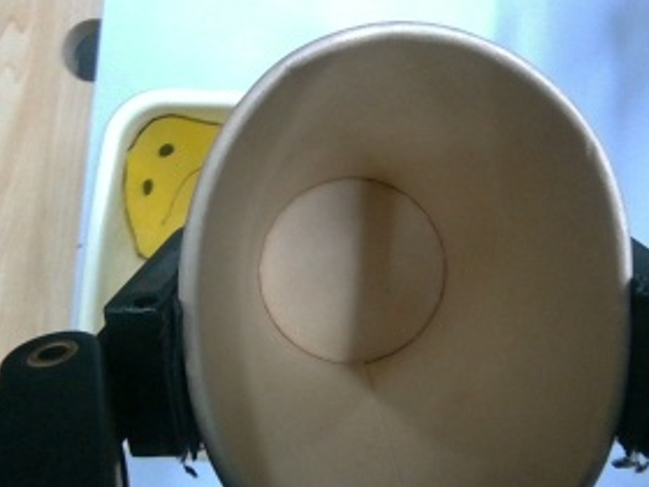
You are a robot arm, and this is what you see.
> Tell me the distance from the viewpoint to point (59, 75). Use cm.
Approx. 39.5 centimeters.
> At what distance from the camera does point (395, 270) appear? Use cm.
Approx. 13.9 centimeters.
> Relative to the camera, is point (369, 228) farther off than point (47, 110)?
Nope.
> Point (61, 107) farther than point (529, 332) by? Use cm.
Approx. 30.4 centimeters.
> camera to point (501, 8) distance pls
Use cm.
Approx. 36.3 centimeters.
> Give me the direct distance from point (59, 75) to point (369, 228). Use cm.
Approx. 36.0 centimeters.
